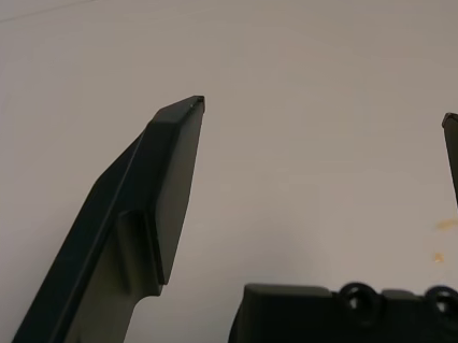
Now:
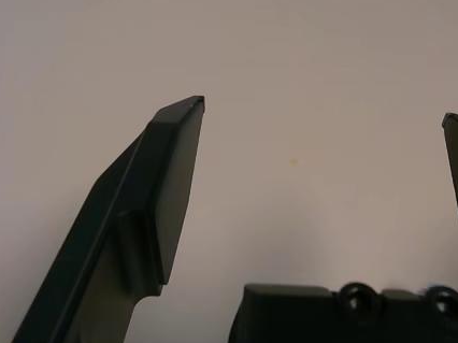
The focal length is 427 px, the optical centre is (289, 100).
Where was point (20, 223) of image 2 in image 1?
[20, 259]
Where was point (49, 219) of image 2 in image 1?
[48, 252]
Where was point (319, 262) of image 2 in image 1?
[309, 258]
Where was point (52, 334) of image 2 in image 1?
on the gripper
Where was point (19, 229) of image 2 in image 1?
[20, 265]
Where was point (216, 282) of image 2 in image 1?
[215, 289]
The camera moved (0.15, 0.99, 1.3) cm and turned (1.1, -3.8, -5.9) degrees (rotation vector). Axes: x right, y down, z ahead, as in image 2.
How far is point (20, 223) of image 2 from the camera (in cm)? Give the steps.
Match in image 1: (20, 259)
Lens distortion: small
Without the rotation = (20, 259) rotated by (-1.1, 3.8, 5.9) degrees = (42, 236)
Disparity in x = 42 - 20 = 22 px
Pixels from centre = 42 - 289 = -247 px
Depth = (focal length · move right - pixels from centre · move ahead) / disparity = (427 · 0.15 - (-247) · 1.3) / 22 = (64.05 - (-321.1)) / 22 = 385.15 / 22 = 17.5 cm
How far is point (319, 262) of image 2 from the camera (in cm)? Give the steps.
Match in image 1: (309, 258)
Lens distortion: small
Without the rotation = (309, 258) rotated by (-1.1, 3.8, 5.9) degrees = (321, 271)
Disparity in y = 271 - 262 = 9 px, too small to triangulate
Depth by eye ≈ 21.7 cm
